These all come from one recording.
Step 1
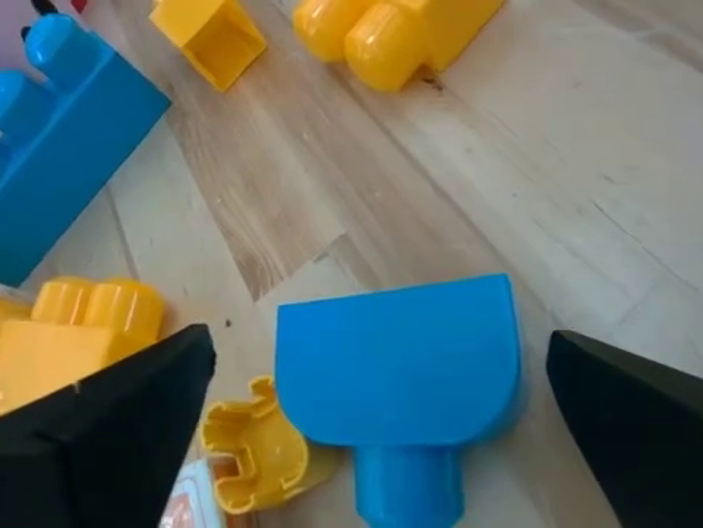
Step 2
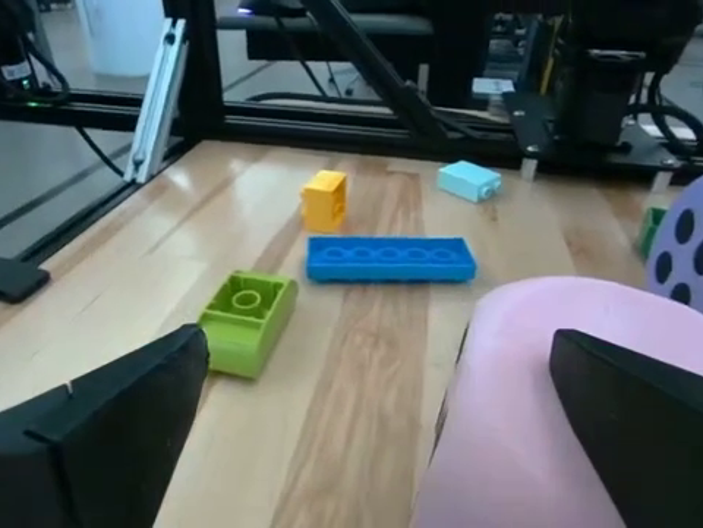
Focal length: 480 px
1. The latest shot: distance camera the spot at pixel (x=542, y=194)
Roughly 39.1 centimetres.
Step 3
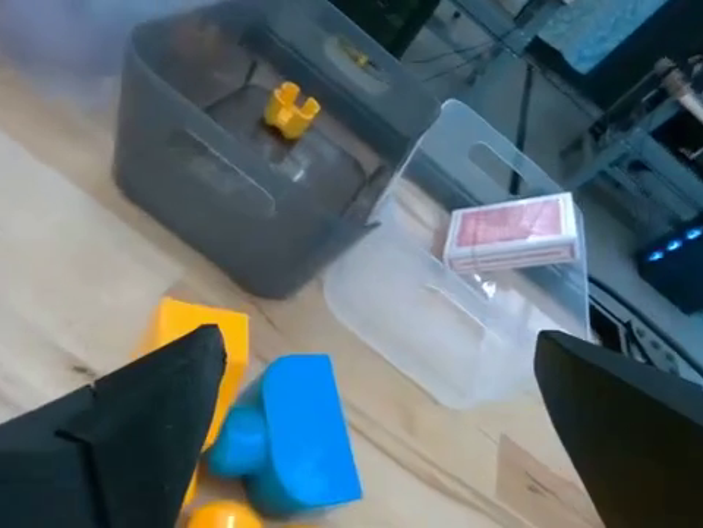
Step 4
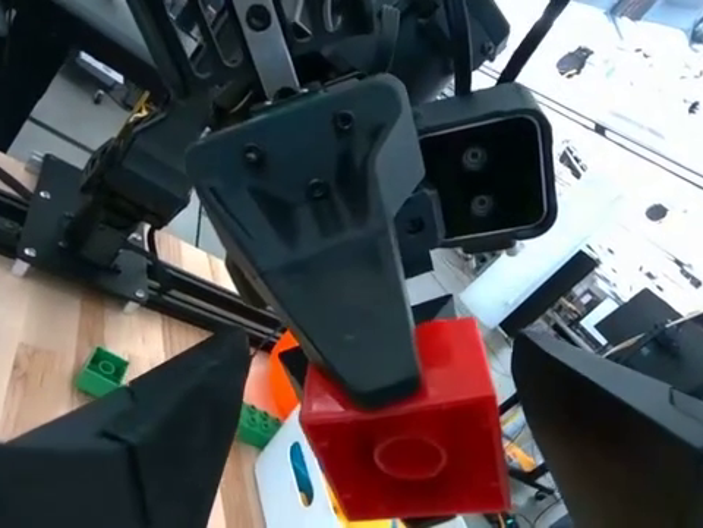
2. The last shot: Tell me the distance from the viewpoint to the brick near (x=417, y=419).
Approximately 7.9 centimetres.
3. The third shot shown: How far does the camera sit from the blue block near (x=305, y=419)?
Roughly 20.0 centimetres.
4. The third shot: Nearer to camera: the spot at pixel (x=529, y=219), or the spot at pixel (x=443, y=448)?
That's the spot at pixel (x=443, y=448).
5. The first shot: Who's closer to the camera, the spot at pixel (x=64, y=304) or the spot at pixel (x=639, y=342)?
That's the spot at pixel (x=639, y=342).
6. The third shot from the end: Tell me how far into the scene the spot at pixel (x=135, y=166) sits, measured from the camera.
Maybe 38.6 centimetres.
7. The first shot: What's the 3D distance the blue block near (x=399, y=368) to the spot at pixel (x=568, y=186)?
My estimate is 8.0 centimetres.
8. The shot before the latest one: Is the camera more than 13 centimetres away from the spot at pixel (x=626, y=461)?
no
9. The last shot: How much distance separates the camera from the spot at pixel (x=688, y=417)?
Estimated at 6.7 centimetres.
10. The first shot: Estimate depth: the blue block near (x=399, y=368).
11.1 centimetres from the camera.
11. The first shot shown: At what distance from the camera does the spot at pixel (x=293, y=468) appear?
Around 13.6 centimetres.
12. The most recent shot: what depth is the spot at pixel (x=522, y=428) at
The spot at pixel (x=522, y=428) sits about 363.0 centimetres away.
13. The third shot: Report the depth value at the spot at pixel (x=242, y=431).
Depth: 18.6 centimetres.
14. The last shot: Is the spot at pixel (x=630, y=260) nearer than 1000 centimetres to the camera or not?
yes
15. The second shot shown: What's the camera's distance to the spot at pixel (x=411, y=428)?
It's 19.7 centimetres away.
